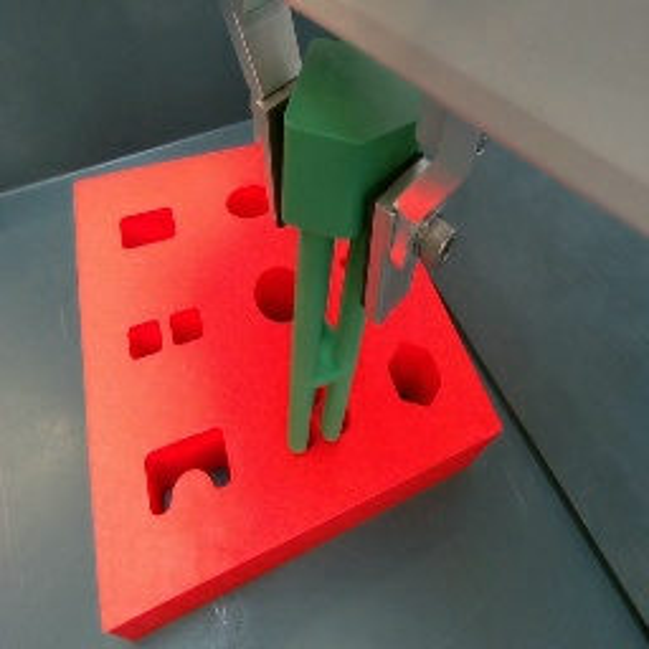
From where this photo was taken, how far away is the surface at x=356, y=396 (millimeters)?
about 240 mm
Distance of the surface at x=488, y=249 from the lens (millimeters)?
about 321 mm
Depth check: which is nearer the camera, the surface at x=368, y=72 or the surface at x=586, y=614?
the surface at x=368, y=72
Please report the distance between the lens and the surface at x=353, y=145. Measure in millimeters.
about 104 mm
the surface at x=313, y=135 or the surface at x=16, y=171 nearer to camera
the surface at x=313, y=135
